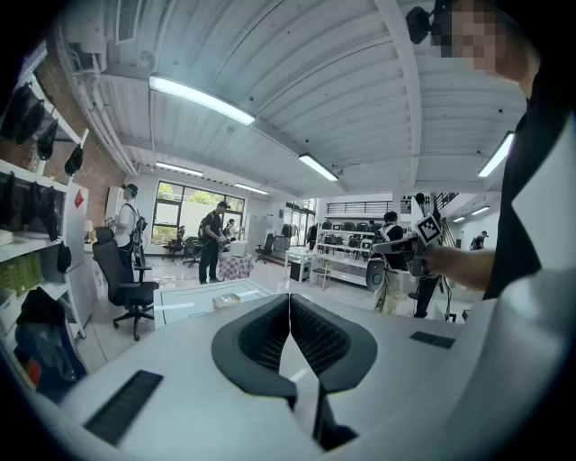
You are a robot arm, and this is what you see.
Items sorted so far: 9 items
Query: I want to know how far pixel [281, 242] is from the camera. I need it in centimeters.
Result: 582
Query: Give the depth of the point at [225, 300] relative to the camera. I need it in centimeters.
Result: 75
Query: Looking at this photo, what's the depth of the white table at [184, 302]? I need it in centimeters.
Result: 66
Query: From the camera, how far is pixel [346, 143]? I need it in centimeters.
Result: 210
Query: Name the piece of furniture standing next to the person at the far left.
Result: a black office chair
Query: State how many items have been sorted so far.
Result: 9 items
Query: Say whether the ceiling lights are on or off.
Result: on
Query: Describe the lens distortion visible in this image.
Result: wide fisheye distortion with dark corners
